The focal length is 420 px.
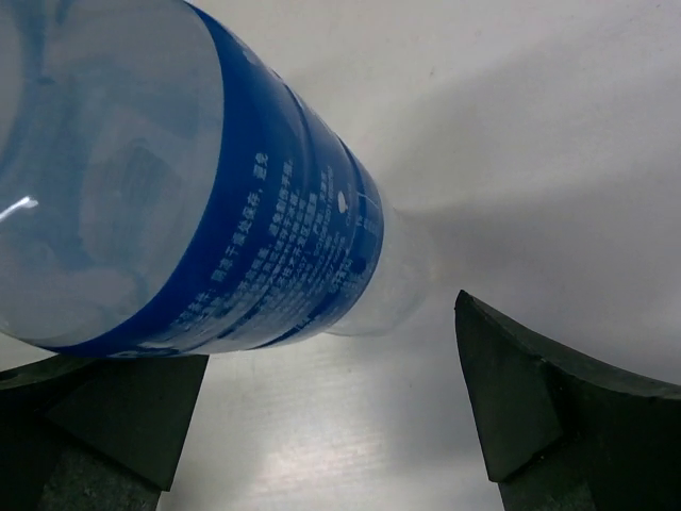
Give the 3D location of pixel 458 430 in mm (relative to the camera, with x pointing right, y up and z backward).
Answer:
(50, -81, -189)

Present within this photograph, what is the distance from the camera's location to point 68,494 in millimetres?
77

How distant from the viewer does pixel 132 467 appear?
0.311 feet

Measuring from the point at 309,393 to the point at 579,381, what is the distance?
0.163 metres

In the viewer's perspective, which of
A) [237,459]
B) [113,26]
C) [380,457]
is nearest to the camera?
[113,26]

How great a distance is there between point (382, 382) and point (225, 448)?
9.7cm

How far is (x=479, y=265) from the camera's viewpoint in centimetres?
19.6

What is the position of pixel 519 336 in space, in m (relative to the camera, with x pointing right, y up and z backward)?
(0.041, -0.020, -0.100)

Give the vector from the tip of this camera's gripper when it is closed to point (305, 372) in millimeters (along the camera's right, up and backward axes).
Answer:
(-17, -43, -68)

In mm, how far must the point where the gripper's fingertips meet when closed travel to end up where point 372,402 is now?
79

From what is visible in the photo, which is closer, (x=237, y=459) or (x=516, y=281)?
(x=516, y=281)

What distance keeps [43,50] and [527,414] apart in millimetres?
112

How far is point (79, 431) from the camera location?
0.077m

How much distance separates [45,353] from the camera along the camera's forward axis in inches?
11.01

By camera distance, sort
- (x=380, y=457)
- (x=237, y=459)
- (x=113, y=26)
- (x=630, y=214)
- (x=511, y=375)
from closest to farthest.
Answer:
(x=113, y=26) < (x=511, y=375) < (x=630, y=214) < (x=380, y=457) < (x=237, y=459)

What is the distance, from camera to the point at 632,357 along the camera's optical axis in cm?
17.1

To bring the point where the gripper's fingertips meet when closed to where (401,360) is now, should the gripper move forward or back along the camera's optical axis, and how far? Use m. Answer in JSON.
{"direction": "forward", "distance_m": 0.053}

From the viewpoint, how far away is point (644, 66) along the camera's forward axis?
0.185 meters

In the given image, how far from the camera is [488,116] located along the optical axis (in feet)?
0.671

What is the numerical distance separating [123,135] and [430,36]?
0.654 ft

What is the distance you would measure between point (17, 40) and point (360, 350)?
0.175m

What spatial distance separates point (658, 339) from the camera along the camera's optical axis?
0.169 m

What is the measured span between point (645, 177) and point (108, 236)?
0.204 meters

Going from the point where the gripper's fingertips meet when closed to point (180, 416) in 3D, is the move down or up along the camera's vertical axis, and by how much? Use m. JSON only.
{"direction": "down", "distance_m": 0.029}

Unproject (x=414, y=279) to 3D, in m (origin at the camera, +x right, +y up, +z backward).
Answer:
(0.030, -0.012, -0.194)

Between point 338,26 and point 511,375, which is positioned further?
point 338,26

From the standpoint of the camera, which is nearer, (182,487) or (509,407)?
(509,407)
